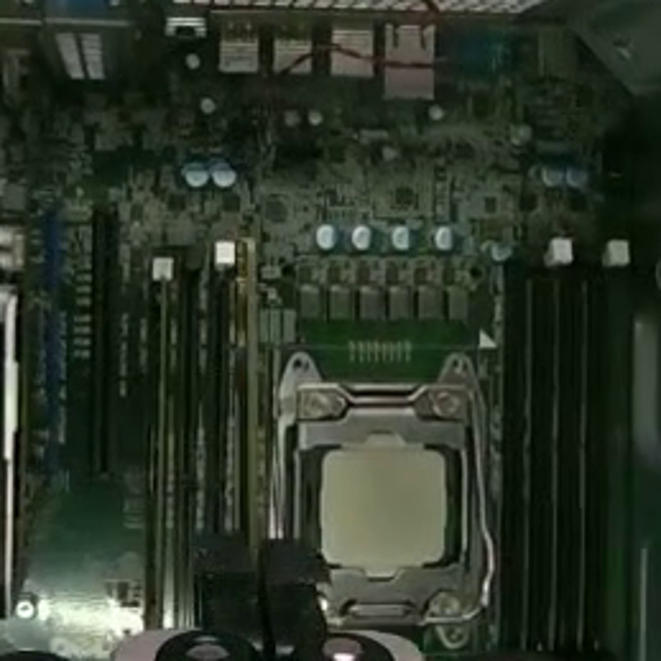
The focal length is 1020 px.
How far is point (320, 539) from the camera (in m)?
0.34
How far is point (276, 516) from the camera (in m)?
0.35
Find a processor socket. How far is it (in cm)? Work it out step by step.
Pixel: (386, 501)
Edges: (282, 490), (483, 490)
Apparent size = 483 - 282 = 201 px
True size ~ 7.1 cm
Distance = focal length * true size / apparent size = 1020 * 7.1 / 201 = 36.0 cm
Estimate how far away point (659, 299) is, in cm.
34.6
